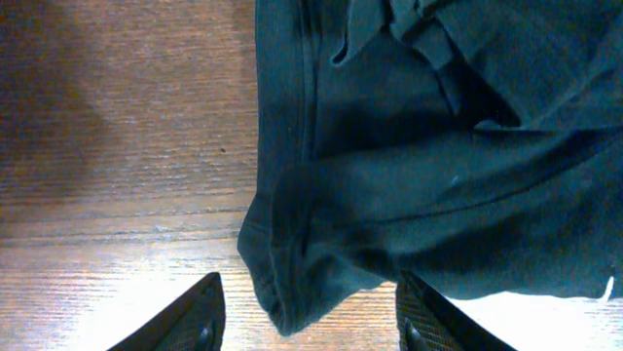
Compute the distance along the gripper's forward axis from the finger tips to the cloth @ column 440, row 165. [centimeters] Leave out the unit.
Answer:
4.1
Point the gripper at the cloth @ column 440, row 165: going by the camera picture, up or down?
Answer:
up
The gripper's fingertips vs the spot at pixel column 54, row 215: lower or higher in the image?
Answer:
lower
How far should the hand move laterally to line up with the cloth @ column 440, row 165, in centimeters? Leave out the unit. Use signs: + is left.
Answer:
-5.1
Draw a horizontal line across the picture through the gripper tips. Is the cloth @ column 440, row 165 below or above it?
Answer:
above
